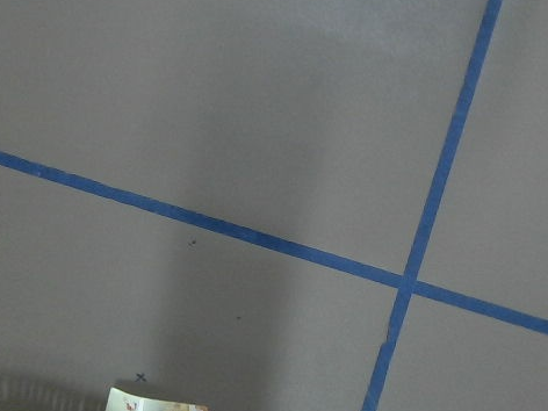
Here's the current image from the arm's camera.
Prompt: What depth does the camera see the surface at (235, 186) at? Reply in plain English.
Response: The distance from the camera to the surface at (235, 186) is 398mm.

Prompt: Estimate how far from the lens the surface at (201, 226) is. Reply in plain English.
Response: The camera depth at the surface at (201, 226) is 400mm.

Prompt: what is distance between the surface at (512, 221) and the surface at (420, 262)
Reply in plain English.
Response: The direct distance between the surface at (512, 221) and the surface at (420, 262) works out to 72mm.

Prompt: Estimate how far from the lens the surface at (269, 367) is. Reply in plain English.
Response: Seen from the camera, the surface at (269, 367) lies at a depth of 396mm.

